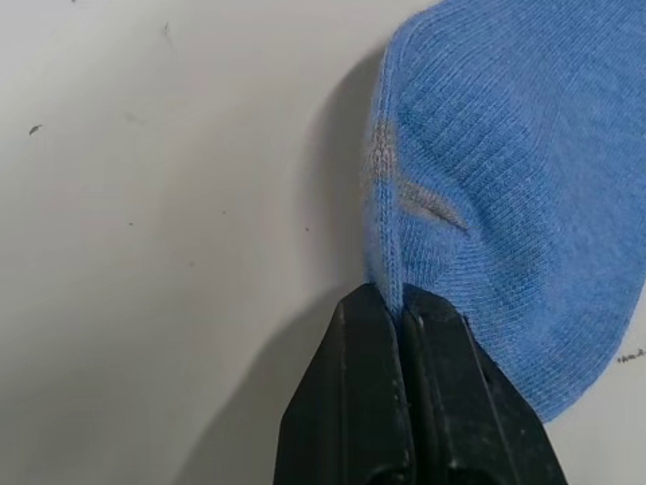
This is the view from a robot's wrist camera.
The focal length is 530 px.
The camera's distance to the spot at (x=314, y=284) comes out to 10.0 cm.
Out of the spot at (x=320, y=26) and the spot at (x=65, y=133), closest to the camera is the spot at (x=65, y=133).
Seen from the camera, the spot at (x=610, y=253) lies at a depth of 12.0 cm.
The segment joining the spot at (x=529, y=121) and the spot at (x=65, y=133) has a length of 9.4 cm.
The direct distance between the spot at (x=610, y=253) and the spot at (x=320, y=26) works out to 8.4 cm.
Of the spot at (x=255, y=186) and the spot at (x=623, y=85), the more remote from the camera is the spot at (x=623, y=85).
